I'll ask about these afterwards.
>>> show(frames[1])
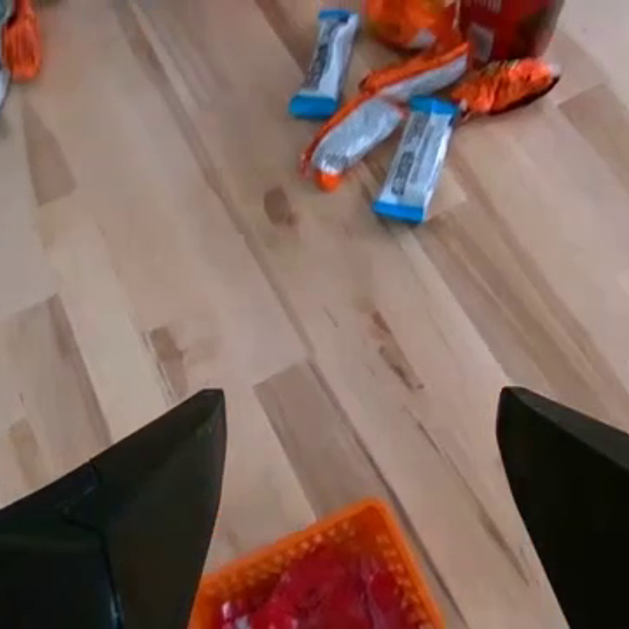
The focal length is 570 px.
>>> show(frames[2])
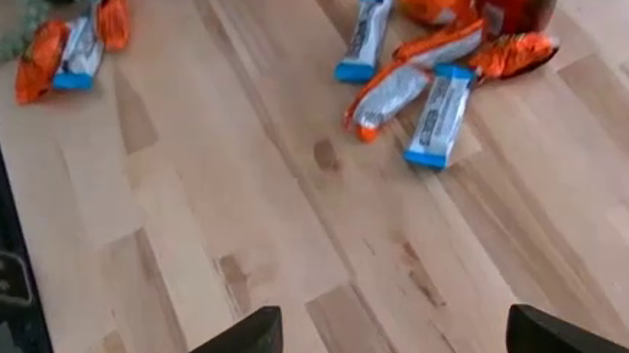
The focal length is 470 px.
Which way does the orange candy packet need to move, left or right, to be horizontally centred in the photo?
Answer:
Left.
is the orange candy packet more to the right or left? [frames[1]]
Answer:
Right.
